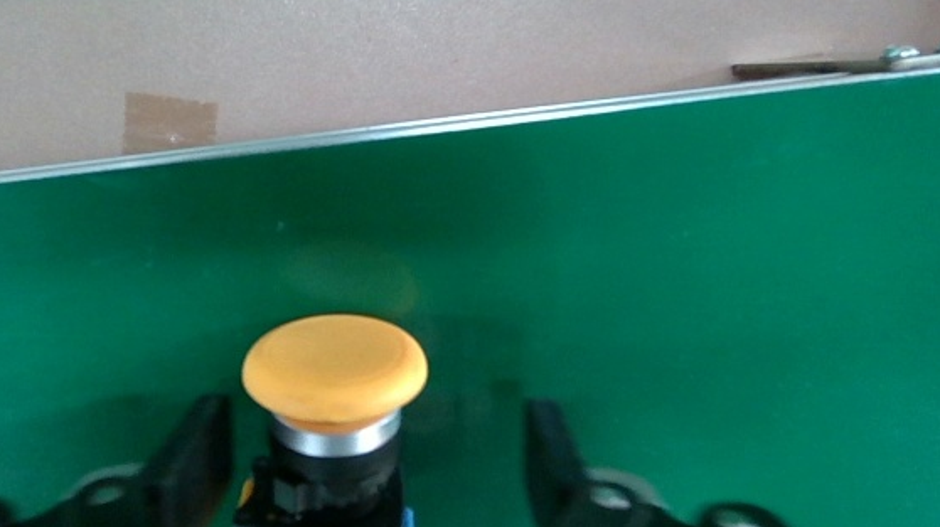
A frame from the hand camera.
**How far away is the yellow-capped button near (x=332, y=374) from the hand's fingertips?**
4.3 centimetres

